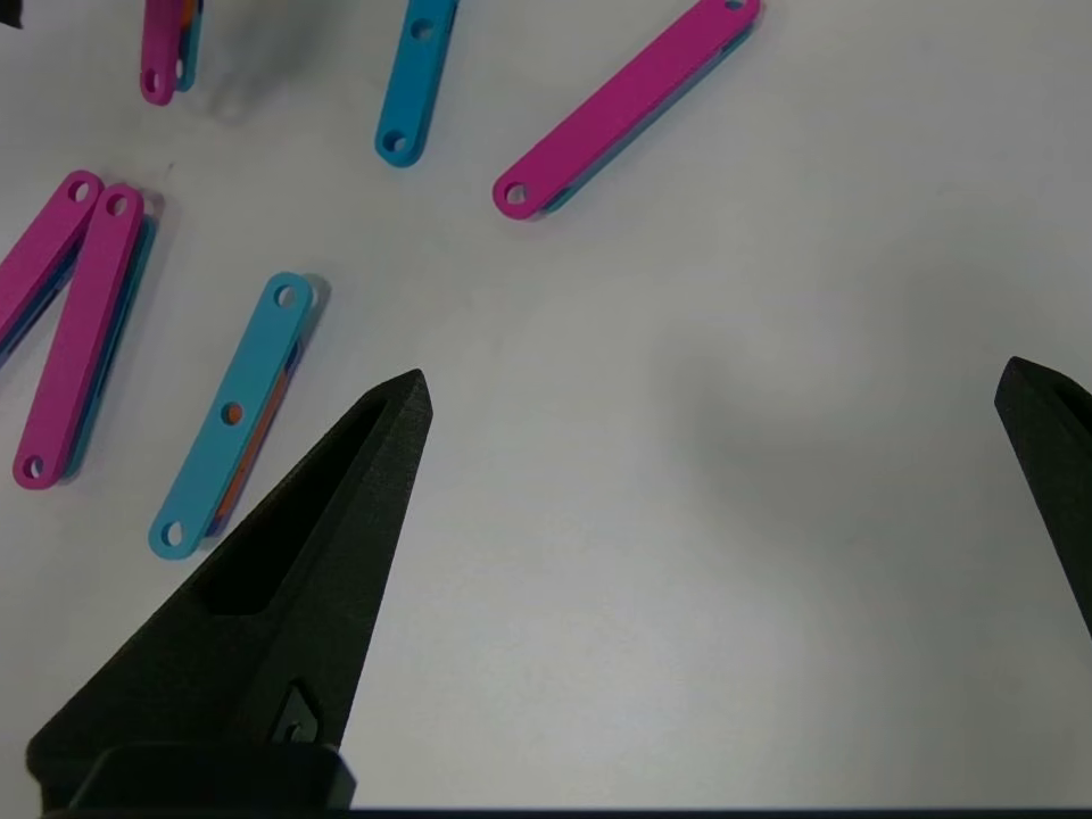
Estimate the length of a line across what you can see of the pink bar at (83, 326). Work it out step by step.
True span: about 12.8 cm
Edge pixels: (33, 488), (127, 186)
Span in the image = sqrt((127 - 33)^2 + (488 - 186)^2) = 316 px
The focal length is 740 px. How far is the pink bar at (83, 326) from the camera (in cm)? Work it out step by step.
Distance from the camera = focal length * true span / span in the image = 740 * 12.8 / 316 = 30.0 cm
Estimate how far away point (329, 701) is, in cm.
8.5
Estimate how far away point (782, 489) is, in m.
0.264
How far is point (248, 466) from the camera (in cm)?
29.0
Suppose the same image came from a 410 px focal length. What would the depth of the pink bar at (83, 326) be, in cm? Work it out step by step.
Distance from the camera = focal length * true span / span in the image = 410 * 12.8 / 316 = 16.6 cm
